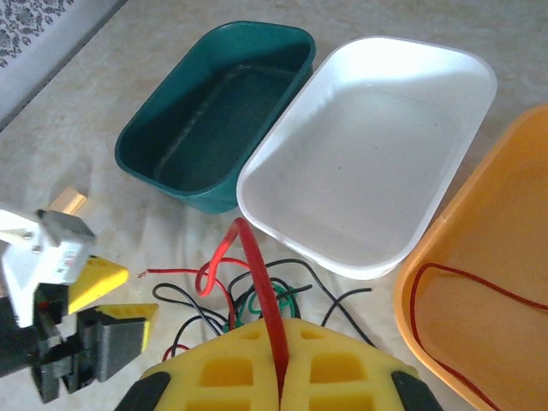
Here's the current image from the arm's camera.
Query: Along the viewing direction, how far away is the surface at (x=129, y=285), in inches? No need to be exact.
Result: Roughly 14 in.
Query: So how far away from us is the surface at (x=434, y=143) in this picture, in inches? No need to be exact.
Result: Roughly 14 in.
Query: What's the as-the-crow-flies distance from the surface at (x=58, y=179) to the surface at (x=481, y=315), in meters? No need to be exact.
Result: Roughly 0.53 m.
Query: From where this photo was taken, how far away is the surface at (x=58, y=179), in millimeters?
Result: Roughly 471 mm.
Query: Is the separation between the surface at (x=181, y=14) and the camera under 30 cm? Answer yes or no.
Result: No.
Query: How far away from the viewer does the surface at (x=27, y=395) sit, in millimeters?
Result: Roughly 329 mm.
